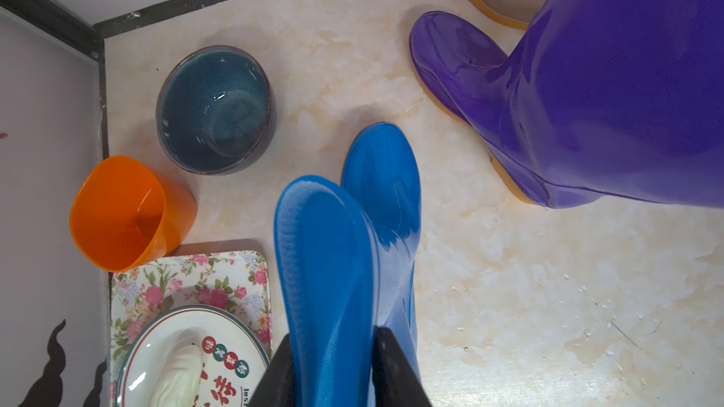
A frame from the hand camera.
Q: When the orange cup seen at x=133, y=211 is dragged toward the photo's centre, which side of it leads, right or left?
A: Right.
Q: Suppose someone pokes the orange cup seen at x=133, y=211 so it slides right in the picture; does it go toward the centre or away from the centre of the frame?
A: Toward the centre.
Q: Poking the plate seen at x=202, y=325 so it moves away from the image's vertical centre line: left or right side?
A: Right.
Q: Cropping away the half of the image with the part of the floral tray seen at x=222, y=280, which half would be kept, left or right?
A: Right.
